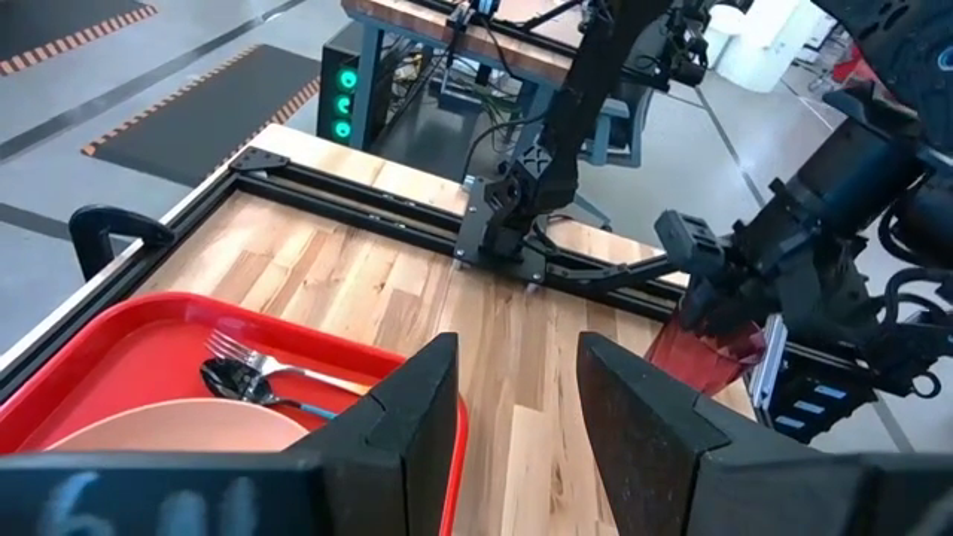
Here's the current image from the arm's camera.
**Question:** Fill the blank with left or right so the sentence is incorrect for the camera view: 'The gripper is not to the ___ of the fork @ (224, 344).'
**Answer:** right

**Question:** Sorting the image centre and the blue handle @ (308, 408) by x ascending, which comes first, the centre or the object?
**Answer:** the object

